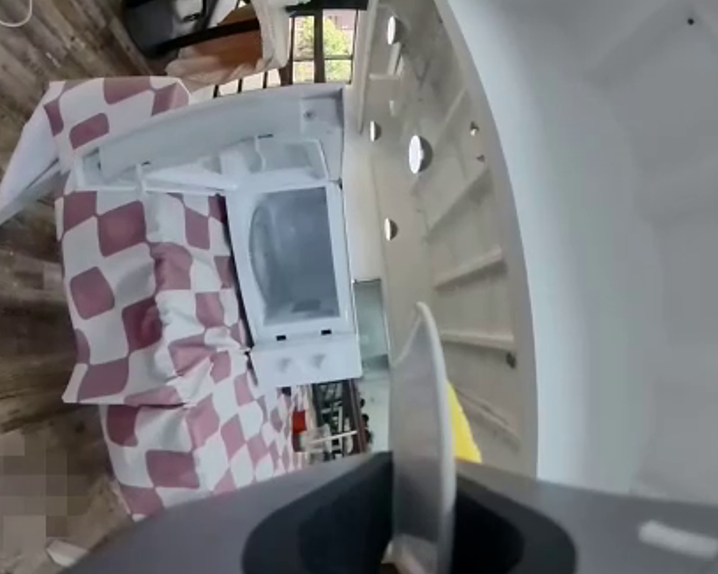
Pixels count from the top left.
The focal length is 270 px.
the surface at 261,133 observed depth = 7.5 inches
the surface at 535,143 distance from lens = 61.4 inches
estimated depth of the plate at 424,451 = 3.1 inches
3D distance between the plate at 424,451 and the surface at 209,415 = 16.2 inches
